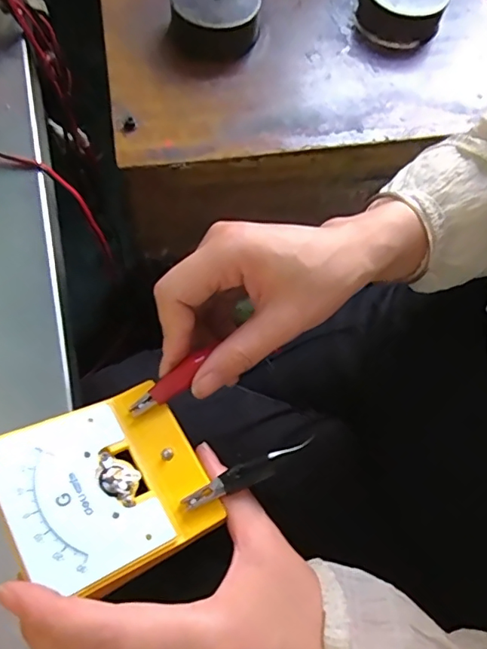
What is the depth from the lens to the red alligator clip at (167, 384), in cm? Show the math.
Edges: (131, 415), (216, 343)
Real size parallel to the image plane ≈ 5.7 cm
Size in pixels = sqrt((216 - 131)^2 + (415 - 343)^2) = 111 px
Focal length ≈ 510 px
Distance = focal length * real size / size in pixels = 510 * 5.7 / 111 = 26.2 cm
